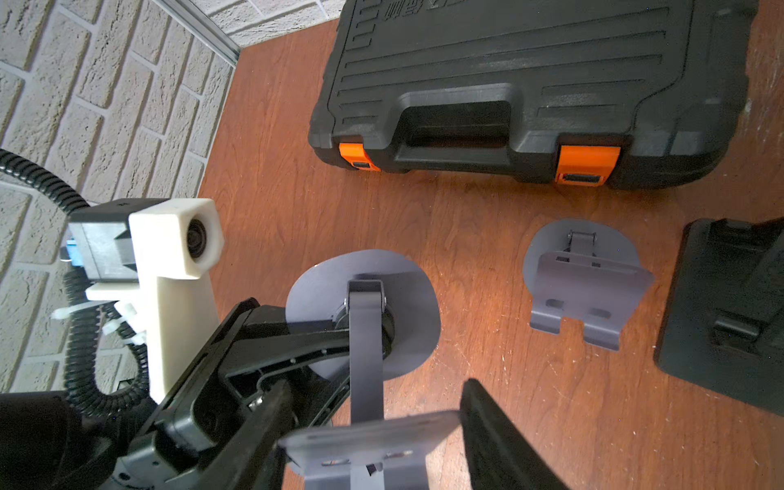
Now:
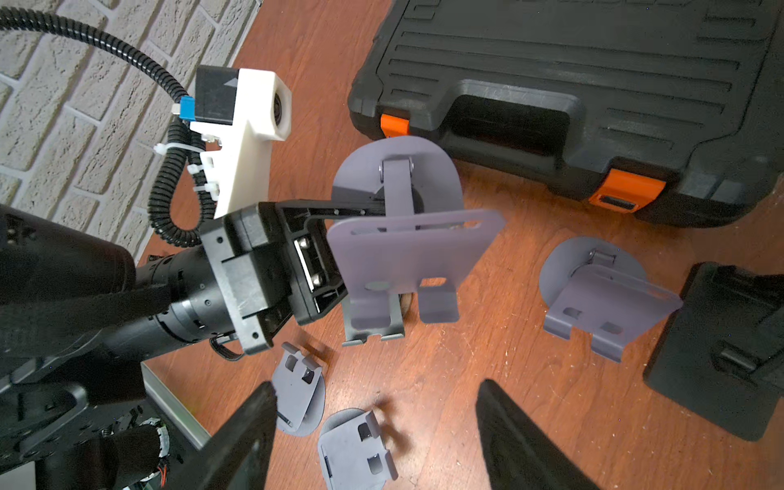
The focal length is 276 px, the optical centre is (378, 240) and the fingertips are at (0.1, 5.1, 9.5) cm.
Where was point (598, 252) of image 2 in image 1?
[575, 233]
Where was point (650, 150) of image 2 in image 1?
[593, 119]
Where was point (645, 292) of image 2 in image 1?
[615, 271]
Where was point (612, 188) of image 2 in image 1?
[569, 165]
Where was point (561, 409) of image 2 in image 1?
[571, 411]
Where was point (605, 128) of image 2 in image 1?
[544, 108]
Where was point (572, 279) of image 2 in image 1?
[541, 270]
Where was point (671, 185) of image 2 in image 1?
[625, 149]
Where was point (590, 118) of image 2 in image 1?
[528, 101]
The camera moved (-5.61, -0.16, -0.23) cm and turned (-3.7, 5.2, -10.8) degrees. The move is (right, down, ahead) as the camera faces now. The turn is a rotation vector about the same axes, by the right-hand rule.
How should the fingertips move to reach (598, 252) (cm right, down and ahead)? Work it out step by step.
In image 1: (575, 233)
Lens distortion: small
With the camera's turn undone = (575, 233) rotated by (3.7, -5.2, 10.8) degrees = (539, 249)
Parallax in x = 539 − 598 = -59 px
Pixels from centre = 539 − 378 = 161 px
Depth = (focal length × move right − pixels from centre × move ahead) ÷ parallax = (276 × (-5.61) − 161 × (-0.23)) ÷ (-59) = (-1548.36 − (-37.03)) ÷ (-59) = -1511.33 ÷ (-59) = 25.6 cm
Right of the camera = (x − centre x) × depth ÷ focal length = (598 − 378) × 25.6 ÷ 276 = 20.4 cm
Down from the camera = (y − centre y) × depth ÷ focal length = (252 − 240) × 25.6 ÷ 276 = 1.1 cm
From the fingertips = (right, down, depth) − fingertips = (20.4, 1.1, 25.6) − (0.1, 5.1, 9.5) = (20.3, -4.0, 16.1) cm
Between the fingers? no
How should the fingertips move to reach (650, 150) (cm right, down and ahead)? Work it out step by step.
In image 1: (593, 119)
Lens distortion: small
With the camera's turn undone = (593, 119) rotated by (3.7, -5.2, 10.8) degrees = (579, 145)
Parallax in x = 579 − 650 = -71 px
Pixels from centre = 579 − 378 = 201 px
Depth = (focal length × move right − pixels from centre × move ahead) ÷ parallax = (276 × (-5.61) − 201 × (-0.23)) ÷ (-71) = (-1548.36 − (-46.23)) ÷ (-71) = -1502.13 ÷ (-71) = 21.2 cm
Right of the camera ≈ 21.0 cm
Down from the camera ≈ -6.4 cm
From the fingertips = (right, down, depth) − fingertips = (21.0, -6.4, 21.2) − (0.1, 5.1, 9.5) = (20.9, -11.5, 11.7) cm
Between the fingers? no
